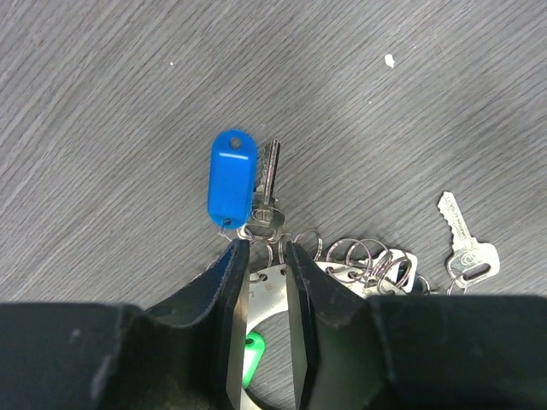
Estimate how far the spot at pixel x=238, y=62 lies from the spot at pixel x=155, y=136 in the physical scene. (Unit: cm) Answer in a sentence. Taking depth into account, the spot at pixel x=155, y=136 and the spot at pixel x=238, y=62 are 5.3 cm apart.
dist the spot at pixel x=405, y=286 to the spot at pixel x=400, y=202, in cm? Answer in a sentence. The distance separating the spot at pixel x=405, y=286 and the spot at pixel x=400, y=202 is roughly 4.4 cm.
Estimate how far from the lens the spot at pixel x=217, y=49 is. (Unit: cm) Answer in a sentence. In camera coordinates, the spot at pixel x=217, y=49 has a depth of 14.6 cm.
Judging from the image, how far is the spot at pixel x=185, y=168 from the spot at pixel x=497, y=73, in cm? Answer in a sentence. In the real scene, the spot at pixel x=185, y=168 and the spot at pixel x=497, y=73 are separated by 14.5 cm, point to point.
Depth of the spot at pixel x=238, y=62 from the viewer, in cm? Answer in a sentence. The camera's distance to the spot at pixel x=238, y=62 comes out to 14.7 cm.
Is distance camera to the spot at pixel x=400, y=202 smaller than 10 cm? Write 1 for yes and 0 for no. 0
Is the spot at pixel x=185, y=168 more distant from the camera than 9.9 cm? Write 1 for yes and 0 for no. 1
